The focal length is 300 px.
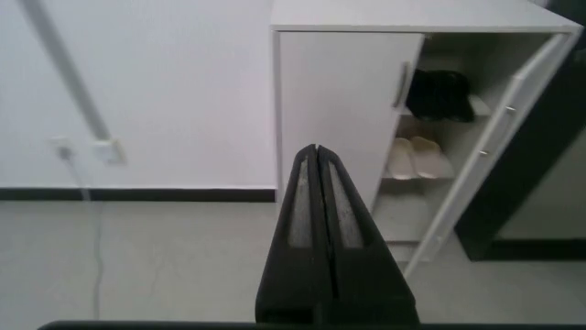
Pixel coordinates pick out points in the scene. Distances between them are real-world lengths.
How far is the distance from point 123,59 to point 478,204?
1115mm

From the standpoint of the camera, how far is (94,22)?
71.6cm

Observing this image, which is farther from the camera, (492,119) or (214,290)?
(214,290)

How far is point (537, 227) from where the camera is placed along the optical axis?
91.9 centimetres

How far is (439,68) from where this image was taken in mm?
801

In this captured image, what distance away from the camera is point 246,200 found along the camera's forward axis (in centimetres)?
116.4

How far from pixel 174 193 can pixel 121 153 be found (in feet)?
0.769

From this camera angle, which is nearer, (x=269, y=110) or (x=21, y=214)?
(x=269, y=110)

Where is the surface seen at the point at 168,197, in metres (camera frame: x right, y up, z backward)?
(-0.473, -0.107, -1.145)

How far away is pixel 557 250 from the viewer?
101.3 centimetres

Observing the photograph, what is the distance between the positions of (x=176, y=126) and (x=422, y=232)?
2.748 feet

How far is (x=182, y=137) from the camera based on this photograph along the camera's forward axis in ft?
3.153

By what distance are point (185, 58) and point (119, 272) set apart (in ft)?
2.351

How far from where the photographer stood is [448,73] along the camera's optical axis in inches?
28.46

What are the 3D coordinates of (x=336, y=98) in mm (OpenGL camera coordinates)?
(83, 133, -557)

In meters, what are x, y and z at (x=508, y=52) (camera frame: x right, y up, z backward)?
(0.453, 0.244, -0.614)

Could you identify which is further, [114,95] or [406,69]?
[114,95]

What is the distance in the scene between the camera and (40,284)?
0.945m

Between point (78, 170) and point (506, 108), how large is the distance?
1290mm

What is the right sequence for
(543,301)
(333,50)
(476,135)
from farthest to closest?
(543,301) → (476,135) → (333,50)

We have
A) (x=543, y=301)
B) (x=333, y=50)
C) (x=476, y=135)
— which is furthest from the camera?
(x=543, y=301)

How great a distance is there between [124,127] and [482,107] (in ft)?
3.268

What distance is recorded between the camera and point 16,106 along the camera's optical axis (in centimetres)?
87.8
